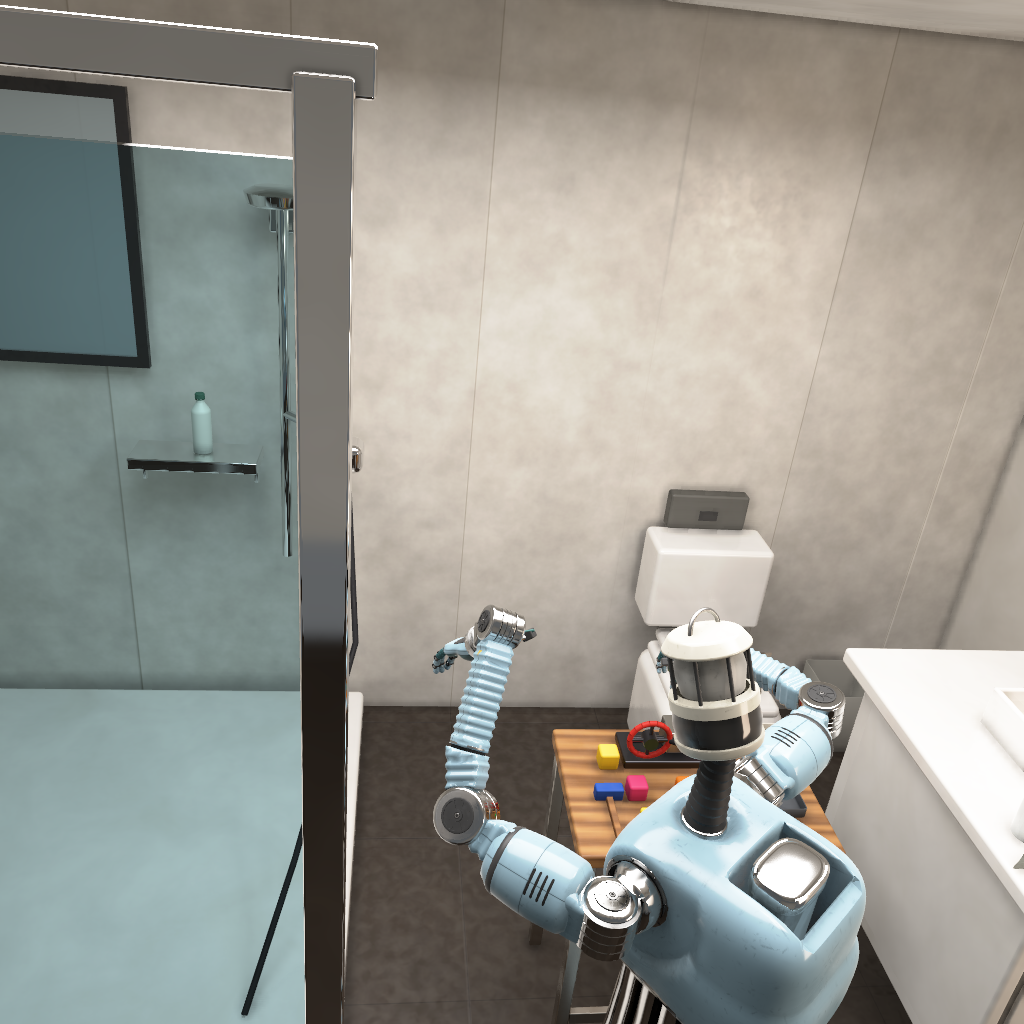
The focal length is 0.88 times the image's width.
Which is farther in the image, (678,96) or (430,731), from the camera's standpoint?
(430,731)

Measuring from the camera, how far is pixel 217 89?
8.618ft

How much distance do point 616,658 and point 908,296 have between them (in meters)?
1.732

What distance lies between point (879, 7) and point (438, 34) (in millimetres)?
1190

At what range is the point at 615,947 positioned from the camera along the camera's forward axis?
137.8 cm

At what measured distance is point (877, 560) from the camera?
3.615 metres

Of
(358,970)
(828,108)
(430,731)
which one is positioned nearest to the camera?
(358,970)

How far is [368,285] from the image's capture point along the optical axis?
9.591ft

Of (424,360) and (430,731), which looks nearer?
(424,360)

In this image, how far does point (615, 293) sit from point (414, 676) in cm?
168.5

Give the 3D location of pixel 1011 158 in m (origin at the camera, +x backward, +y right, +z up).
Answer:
(-2.950, 1.621, 1.147)

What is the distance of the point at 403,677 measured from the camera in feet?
11.930

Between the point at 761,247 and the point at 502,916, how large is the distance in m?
2.305

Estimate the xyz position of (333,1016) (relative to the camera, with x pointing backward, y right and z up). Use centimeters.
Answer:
(-147.9, -29.0, -82.1)

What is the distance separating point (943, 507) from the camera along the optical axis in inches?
139.11

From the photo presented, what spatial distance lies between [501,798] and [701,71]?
2.502m

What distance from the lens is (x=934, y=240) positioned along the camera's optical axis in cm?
304.8

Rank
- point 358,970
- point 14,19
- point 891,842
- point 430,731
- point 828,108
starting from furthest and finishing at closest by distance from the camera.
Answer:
point 430,731 → point 828,108 → point 358,970 → point 891,842 → point 14,19

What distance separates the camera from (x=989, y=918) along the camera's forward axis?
1.977 metres

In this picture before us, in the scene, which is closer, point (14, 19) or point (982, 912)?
point (14, 19)

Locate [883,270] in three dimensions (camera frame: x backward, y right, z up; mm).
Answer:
(-3077, 1257, 817)

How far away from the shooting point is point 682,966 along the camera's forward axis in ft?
4.685

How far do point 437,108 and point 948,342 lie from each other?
1937mm
